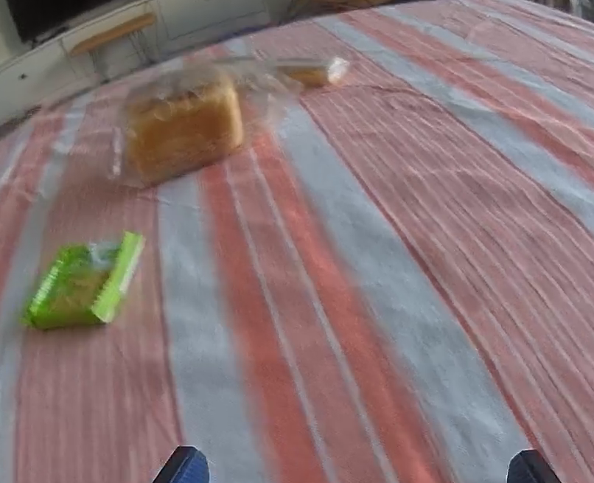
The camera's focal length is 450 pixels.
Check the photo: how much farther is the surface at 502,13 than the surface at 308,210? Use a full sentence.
Measured from the camera, the surface at 502,13 sits behind the surface at 308,210 by 25.5 cm.
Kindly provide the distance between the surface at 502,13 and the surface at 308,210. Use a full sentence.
distance from the surface at 502,13 to the surface at 308,210 is roughly 45.3 cm
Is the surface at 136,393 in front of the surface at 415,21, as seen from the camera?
Yes
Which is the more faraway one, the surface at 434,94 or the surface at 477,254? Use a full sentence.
Of the surface at 434,94 and the surface at 477,254, the camera is farther from the surface at 434,94.
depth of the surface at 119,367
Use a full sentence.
From the lens, the surface at 119,367 is about 17.9 cm away.
